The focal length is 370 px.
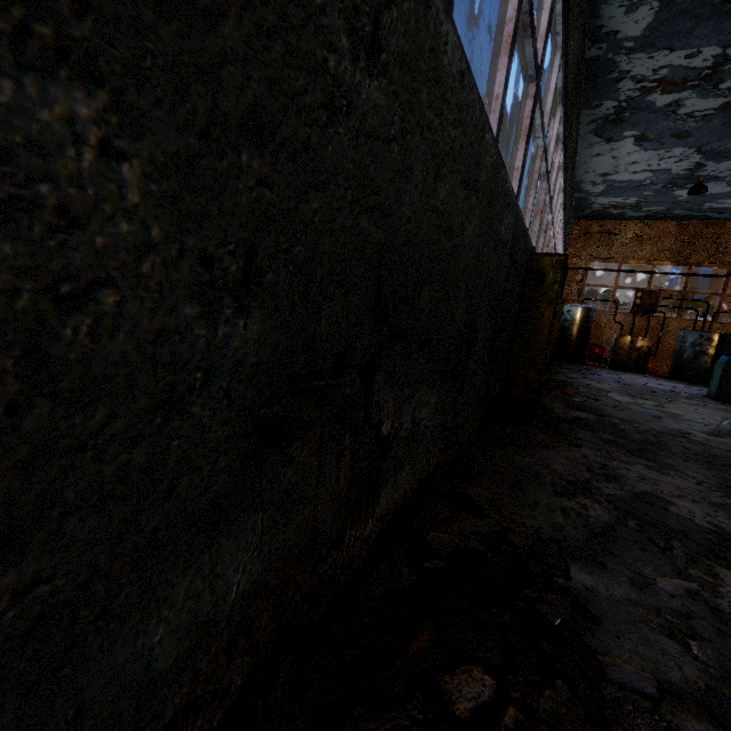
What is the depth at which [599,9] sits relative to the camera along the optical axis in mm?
6285

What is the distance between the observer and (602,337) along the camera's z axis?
17.9 m

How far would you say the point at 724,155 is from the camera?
1043 centimetres

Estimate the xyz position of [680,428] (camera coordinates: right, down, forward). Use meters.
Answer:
(5.50, 1.11, 6.39)

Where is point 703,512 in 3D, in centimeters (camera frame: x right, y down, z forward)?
(297, 129, 322)

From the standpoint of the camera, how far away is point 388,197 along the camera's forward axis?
134cm

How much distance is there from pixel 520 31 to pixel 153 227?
12.5ft

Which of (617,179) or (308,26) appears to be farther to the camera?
(617,179)

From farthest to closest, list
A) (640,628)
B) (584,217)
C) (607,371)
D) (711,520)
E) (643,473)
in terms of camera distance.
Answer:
1. (584,217)
2. (607,371)
3. (643,473)
4. (711,520)
5. (640,628)

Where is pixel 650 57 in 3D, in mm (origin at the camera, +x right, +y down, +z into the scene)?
(5610, -6060, 7195)

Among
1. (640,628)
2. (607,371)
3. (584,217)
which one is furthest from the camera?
(584,217)

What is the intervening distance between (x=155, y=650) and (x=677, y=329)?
21.5 metres

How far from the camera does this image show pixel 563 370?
44.7 ft

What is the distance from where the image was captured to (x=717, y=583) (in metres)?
2.26

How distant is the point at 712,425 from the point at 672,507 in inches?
217

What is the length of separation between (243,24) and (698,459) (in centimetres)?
636

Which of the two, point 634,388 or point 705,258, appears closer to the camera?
point 634,388

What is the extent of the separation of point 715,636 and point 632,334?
62.8ft

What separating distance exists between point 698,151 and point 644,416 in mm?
8766

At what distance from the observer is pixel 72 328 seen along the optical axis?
1.82ft

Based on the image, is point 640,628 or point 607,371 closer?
point 640,628

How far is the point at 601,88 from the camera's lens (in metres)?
8.27

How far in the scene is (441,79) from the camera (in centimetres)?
155
